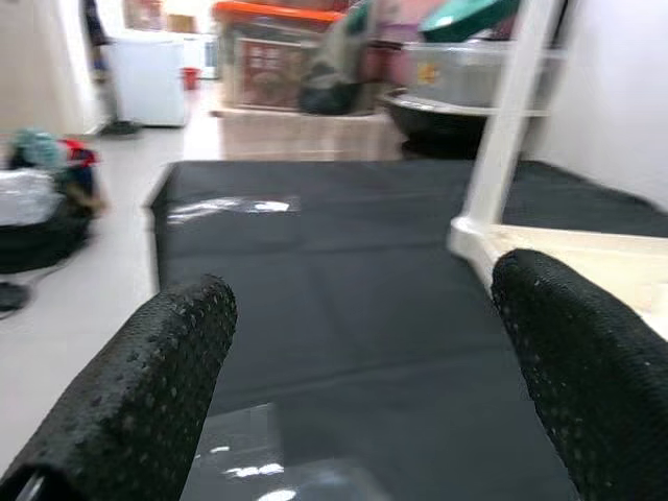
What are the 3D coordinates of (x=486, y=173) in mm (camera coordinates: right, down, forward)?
(166, -82, 480)

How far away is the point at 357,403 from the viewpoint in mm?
298

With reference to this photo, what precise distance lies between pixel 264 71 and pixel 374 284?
3.092 feet

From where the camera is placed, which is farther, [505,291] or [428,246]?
[428,246]

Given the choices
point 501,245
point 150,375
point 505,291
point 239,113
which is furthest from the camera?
point 239,113

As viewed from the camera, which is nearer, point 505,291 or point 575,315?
point 575,315

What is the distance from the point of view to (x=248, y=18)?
1106mm

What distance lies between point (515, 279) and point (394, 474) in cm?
20.5

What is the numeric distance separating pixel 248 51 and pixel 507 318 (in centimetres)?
121.5

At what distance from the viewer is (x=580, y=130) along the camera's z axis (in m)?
0.90

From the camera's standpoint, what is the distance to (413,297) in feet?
1.39

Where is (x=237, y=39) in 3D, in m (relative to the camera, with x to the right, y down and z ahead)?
(-0.271, -0.551, 1.126)

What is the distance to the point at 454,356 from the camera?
351mm

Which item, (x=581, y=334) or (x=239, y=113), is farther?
(x=239, y=113)

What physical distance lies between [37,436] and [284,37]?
1.24 metres

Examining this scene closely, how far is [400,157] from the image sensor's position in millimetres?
1050

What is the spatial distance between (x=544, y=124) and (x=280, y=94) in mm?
704

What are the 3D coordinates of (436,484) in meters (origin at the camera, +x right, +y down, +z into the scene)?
(0.057, 0.140, 0.248)

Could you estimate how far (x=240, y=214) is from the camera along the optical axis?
0.56 m

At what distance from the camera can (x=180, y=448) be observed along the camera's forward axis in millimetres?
70

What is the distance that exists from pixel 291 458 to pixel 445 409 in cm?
11.3

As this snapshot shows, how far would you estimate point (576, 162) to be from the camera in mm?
908

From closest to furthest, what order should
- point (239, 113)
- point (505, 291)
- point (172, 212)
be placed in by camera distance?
point (505, 291) < point (172, 212) < point (239, 113)
